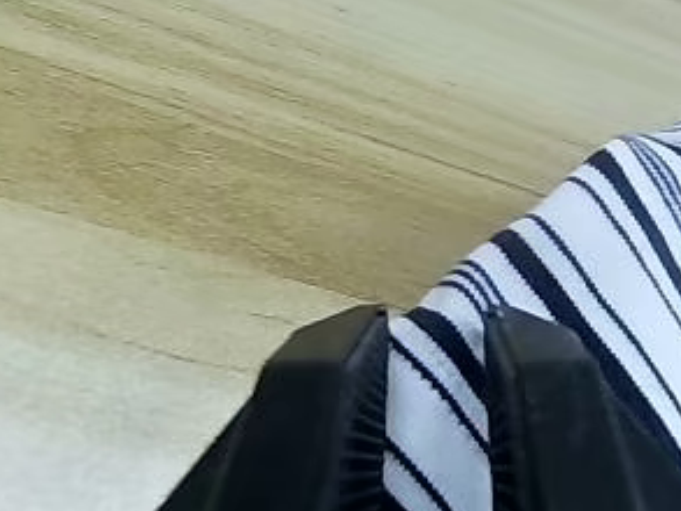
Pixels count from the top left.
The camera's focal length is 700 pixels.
Point (77, 42): more than 30 cm from the lens or not?
No.
depth of point (117, 80)
I need it in centimetres. Round it. Answer in a sentence.
Seen from the camera, point (117, 80) lies at a depth of 13 cm.
Distance of point (19, 502) from camera < 20 cm?
Yes.
Depth to point (426, 333), please. I need it in centimetres. Round it. Answer in a sentence.
The camera sees point (426, 333) at a depth of 10 cm.
need distance point (212, 351) to point (117, 80)
I need it in centimetres. Round it. Answer in a sentence.
distance from point (212, 351) to point (117, 80) is roughly 6 cm
Quick one: depth of point (579, 207)? I need it in centimetres. Round it. Answer in a sentence.
The camera is separated from point (579, 207) by 12 cm.
How far does point (579, 207) sit from point (19, 502)? I need it in centimetres. Round it. Answer in a sentence.
The actual distance between point (19, 502) and point (579, 207) is close to 9 cm.
Report the depth value at point (505, 240). I need it in centimetres. Round it. Answer in a sentence.
The estimated depth of point (505, 240) from the camera is 11 cm.
